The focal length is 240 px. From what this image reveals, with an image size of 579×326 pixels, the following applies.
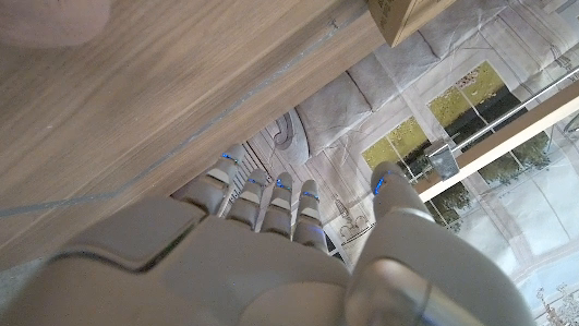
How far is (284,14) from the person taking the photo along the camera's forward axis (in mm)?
255

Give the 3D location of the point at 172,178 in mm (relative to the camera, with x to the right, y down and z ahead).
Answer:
(-260, 33, 544)

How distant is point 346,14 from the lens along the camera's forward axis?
34.4 centimetres

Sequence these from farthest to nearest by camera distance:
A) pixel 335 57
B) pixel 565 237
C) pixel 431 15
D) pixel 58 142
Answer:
1. pixel 565 237
2. pixel 335 57
3. pixel 431 15
4. pixel 58 142

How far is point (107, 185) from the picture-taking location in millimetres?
359

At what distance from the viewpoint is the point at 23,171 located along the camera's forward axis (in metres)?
0.22

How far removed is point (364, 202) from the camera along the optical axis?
62.5cm

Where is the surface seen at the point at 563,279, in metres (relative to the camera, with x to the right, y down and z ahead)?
(0.654, 0.258, 0.554)

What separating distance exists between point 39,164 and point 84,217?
0.793 feet

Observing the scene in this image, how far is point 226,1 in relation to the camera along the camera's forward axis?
194mm

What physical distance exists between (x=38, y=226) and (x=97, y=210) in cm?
9.5

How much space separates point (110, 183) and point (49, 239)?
6.94 inches

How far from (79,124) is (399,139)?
613 mm

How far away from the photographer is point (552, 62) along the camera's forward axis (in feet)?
1.77

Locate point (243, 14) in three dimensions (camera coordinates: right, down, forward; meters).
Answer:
(-0.039, -0.118, 0.219)

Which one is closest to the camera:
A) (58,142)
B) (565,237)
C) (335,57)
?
(58,142)

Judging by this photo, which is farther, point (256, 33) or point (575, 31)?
point (575, 31)

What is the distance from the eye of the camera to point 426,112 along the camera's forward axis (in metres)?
0.60

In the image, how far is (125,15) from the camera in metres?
0.16

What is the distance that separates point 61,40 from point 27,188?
0.25 metres

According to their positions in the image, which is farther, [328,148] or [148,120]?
[328,148]

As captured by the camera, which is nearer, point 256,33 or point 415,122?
point 256,33

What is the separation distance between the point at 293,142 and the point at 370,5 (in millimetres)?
366
